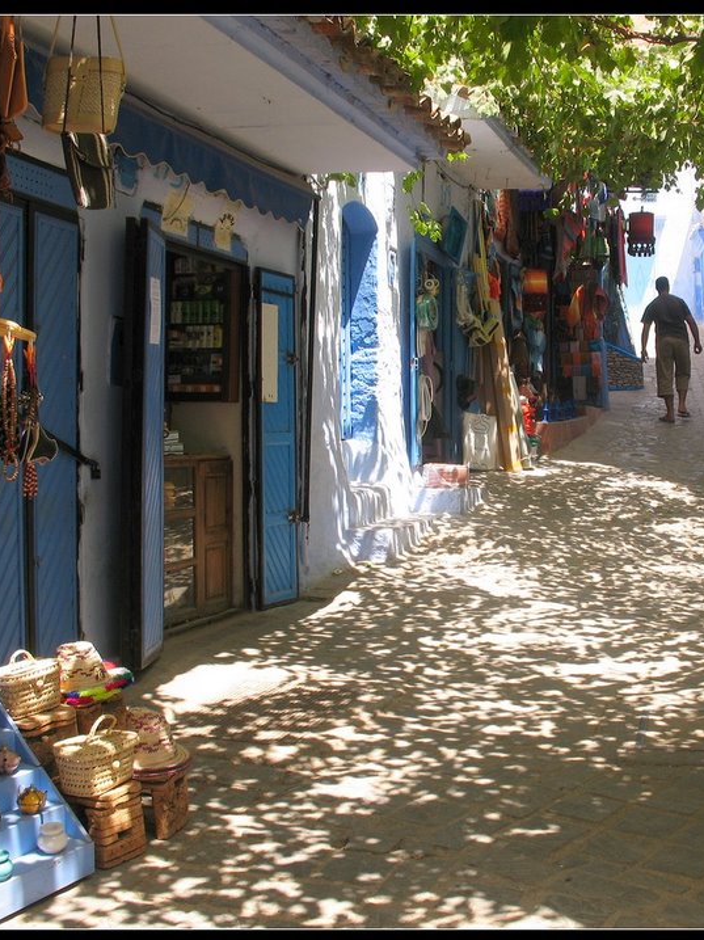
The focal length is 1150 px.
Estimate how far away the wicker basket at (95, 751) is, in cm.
402.7
